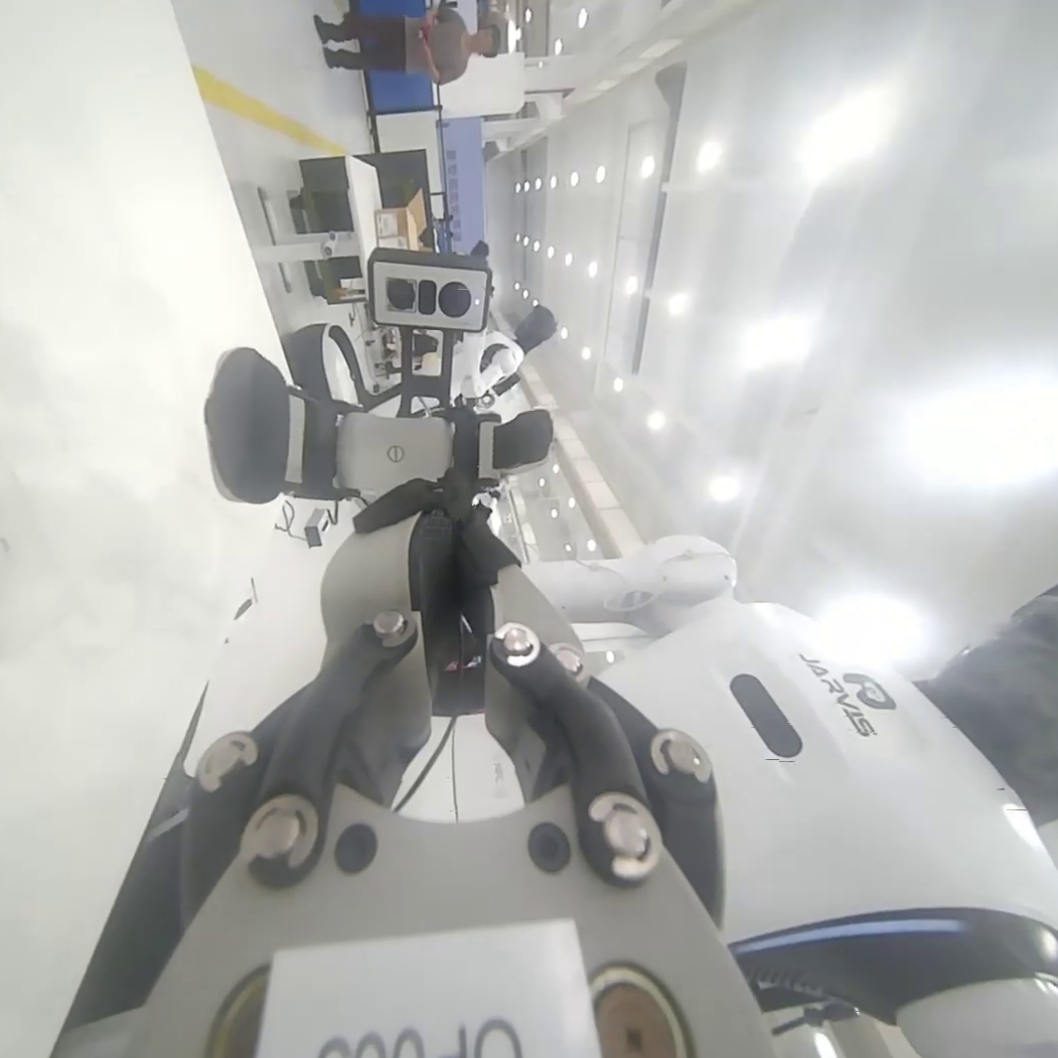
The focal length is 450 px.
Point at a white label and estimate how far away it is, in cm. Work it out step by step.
Position in the image: (495, 995)
Edges: (268, 991), (588, 991)
Apparent span = 588 − 268 = 320 px
Actual span ≈ 3.2 cm
Depth = focal length × actual span ÷ apparent span = 450 × 3.2 ÷ 320 = 4.5 cm
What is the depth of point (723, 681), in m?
0.395
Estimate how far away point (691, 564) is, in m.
0.525
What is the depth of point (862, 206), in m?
3.514
